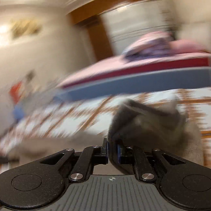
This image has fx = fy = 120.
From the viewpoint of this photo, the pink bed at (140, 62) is 1079 mm away.
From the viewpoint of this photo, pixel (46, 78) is 2713 mm away.
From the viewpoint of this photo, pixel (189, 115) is 320 mm away.
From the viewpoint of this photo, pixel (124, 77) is 1129 mm away.
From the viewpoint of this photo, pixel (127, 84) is 1139 mm away.
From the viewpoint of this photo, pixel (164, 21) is 2632 mm away.
